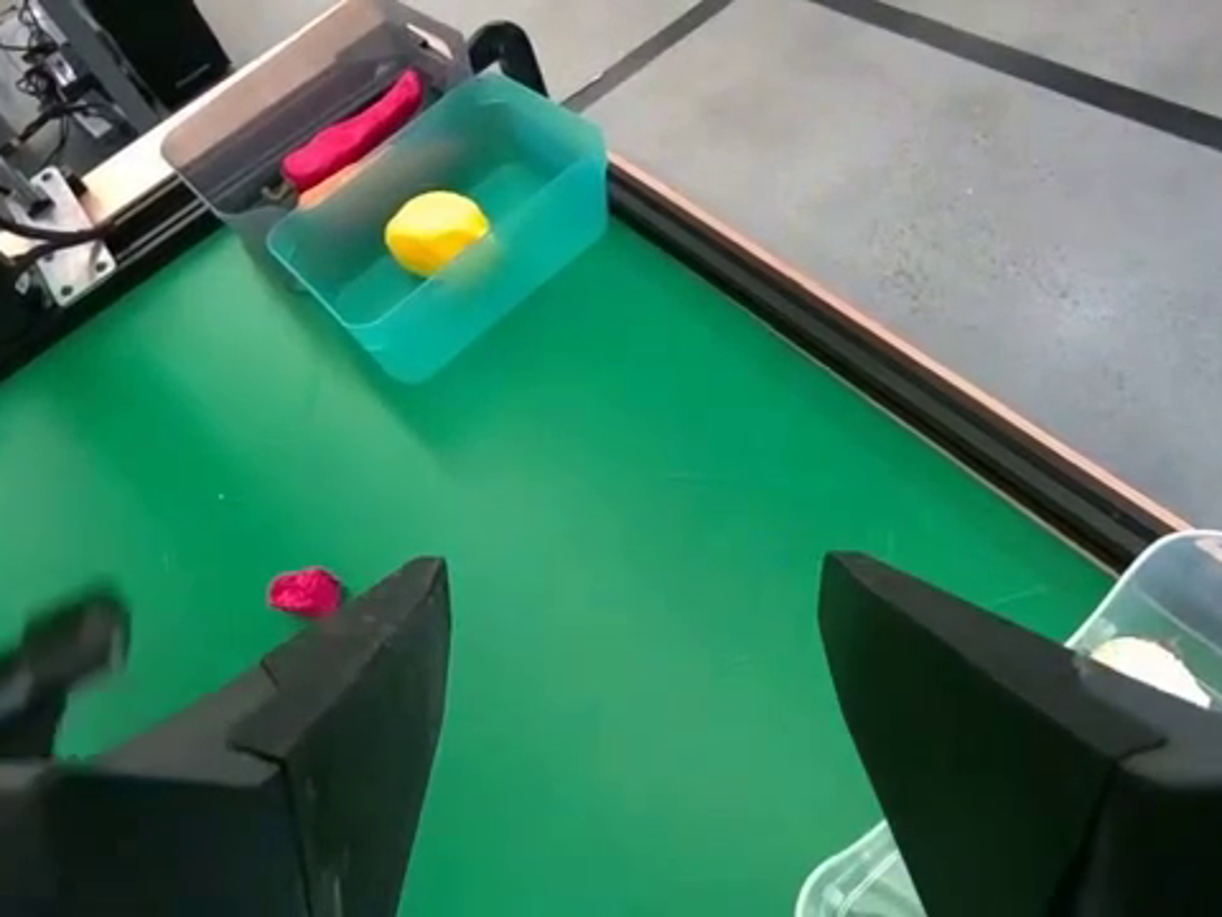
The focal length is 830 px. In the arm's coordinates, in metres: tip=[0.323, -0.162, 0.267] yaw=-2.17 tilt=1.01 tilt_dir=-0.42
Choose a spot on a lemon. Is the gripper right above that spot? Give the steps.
Lemon: at (434, 227)
Going straight down, the gripper lands at: (754, 894)
Offset right in the picture ≈ -0.138 m
Offset up in the picture ≈ 0.363 m
Picture right, in the arm's axes = (cos(yaw), sin(yaw)) = (cos(-2.17), sin(-2.17)) = (-0.564, -0.826)
Picture up, in the arm's axes = (-sin(yaw), cos(yaw)) = (0.826, -0.564)
Move = offset right · picture right + offset up · picture up = -0.138 · (-0.564, -0.826) + 0.363 · (0.826, -0.564) = (0.378, -0.091) m
Target = tip + move = (0.323, -0.162) + (0.378, -0.091) = (0.701, -0.253) m
Distance to move = √(0.378² + (-0.091)²) = 0.389 m
Lined up (within 0.02 m)? 0.389 ≥ 0.02, so no
